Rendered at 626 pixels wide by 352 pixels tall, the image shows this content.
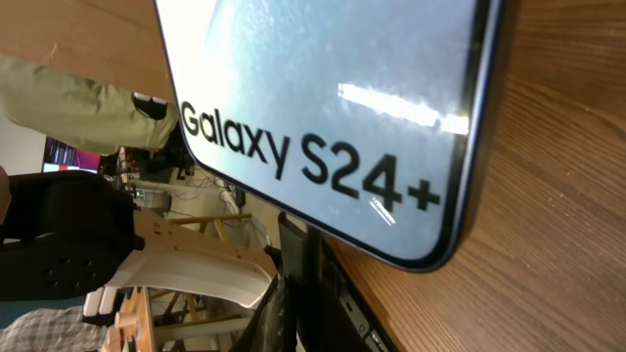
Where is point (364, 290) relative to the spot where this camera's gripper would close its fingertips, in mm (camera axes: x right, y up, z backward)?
(84, -144, -393)

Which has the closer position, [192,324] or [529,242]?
[529,242]

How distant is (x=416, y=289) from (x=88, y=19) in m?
0.796

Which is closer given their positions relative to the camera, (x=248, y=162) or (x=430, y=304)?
(x=248, y=162)

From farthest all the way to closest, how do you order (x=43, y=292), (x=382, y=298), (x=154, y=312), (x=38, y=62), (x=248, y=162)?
(x=154, y=312) > (x=38, y=62) > (x=382, y=298) > (x=43, y=292) > (x=248, y=162)

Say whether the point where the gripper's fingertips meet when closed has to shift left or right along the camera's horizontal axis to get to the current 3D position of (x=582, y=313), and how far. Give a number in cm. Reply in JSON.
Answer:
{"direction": "right", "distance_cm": 25.4}

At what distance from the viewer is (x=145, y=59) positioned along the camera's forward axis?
2.339 ft

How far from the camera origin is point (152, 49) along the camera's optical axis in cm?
71.4

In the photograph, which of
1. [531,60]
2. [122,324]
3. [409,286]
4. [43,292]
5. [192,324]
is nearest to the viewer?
[43,292]

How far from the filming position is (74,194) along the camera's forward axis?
25.5 cm

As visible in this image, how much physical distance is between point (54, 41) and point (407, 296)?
2.634ft

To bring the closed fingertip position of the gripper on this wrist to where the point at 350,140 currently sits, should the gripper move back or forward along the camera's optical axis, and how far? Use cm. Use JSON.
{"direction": "back", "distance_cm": 4.5}

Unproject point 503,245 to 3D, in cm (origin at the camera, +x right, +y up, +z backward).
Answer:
(21.6, -8.0, -35.1)

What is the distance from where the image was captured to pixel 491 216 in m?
0.366

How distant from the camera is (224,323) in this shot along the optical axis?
1.905 meters

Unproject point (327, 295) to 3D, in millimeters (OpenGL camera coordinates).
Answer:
(4, -30, -77)

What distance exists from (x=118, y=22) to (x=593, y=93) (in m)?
0.816

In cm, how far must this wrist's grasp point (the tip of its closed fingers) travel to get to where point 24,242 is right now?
23.2

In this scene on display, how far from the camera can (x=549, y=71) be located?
1.123 feet

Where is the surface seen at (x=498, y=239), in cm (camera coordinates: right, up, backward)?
(21.3, -7.3, -35.6)

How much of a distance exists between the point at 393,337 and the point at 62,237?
1.331 ft

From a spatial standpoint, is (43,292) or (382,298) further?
(382,298)

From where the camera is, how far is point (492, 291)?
0.352m

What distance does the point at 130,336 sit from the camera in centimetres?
144.2

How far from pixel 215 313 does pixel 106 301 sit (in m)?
0.893

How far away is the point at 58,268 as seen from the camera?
23.4 cm

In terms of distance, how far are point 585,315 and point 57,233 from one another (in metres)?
0.450
